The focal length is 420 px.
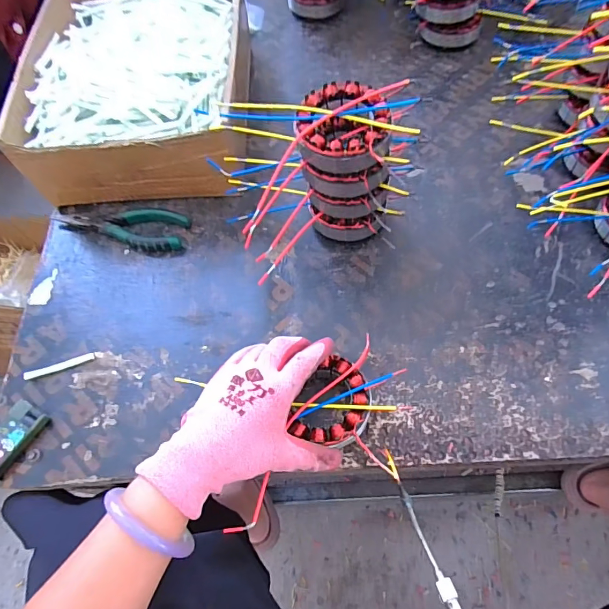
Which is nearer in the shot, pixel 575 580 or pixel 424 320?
pixel 424 320

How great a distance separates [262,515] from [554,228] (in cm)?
59.4

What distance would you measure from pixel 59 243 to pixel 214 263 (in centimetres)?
18.3

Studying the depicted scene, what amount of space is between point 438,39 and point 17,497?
2.556 feet

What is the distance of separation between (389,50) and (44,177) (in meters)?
0.50

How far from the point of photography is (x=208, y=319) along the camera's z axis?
1.464ft

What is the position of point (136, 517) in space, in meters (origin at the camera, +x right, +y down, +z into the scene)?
(-0.106, 0.138, 0.255)

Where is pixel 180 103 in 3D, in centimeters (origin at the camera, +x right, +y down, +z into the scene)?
(-13.0, -20.7, 49.3)

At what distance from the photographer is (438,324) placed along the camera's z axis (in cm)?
41.7

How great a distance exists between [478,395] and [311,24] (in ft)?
2.08

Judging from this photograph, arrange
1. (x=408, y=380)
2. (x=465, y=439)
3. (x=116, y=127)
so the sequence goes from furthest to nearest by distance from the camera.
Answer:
(x=116, y=127) > (x=408, y=380) > (x=465, y=439)

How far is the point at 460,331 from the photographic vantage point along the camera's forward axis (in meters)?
0.41

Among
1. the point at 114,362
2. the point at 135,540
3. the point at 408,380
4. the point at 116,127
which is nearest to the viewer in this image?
the point at 135,540

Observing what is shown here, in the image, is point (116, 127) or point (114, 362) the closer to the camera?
point (114, 362)

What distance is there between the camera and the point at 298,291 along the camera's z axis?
455mm

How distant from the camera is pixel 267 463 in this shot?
11.72 inches

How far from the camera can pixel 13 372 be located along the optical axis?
1.402 feet

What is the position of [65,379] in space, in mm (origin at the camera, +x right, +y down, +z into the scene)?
(-236, 79, 425)

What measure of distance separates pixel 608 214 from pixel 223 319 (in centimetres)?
42.1

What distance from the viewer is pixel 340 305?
442 mm

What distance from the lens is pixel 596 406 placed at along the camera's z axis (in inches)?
13.82

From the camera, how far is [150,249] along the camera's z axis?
0.49m
